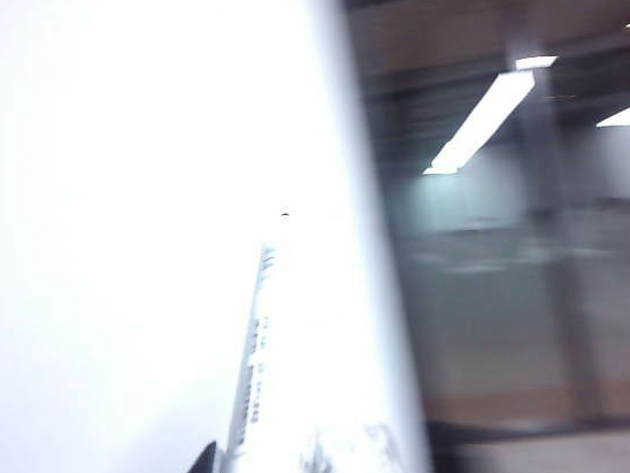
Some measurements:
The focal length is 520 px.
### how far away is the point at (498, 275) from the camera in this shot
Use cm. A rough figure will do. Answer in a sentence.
The point at (498, 275) is at a depth of 278 centimeters.

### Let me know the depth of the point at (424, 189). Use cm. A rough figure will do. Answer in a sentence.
The distance from the camera to the point at (424, 189) is 282 centimeters.

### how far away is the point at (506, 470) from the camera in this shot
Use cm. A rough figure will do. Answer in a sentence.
The range from the camera to the point at (506, 470) is 246 centimeters.

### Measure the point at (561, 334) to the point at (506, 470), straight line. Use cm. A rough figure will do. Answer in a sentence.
The real-world distance between the point at (561, 334) and the point at (506, 470) is approximately 76 centimeters.

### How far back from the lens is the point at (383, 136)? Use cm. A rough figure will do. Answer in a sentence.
In camera coordinates, the point at (383, 136) has a depth of 281 centimeters.

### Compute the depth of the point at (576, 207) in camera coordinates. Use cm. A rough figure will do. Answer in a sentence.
The scene depth at the point at (576, 207) is 276 centimeters.

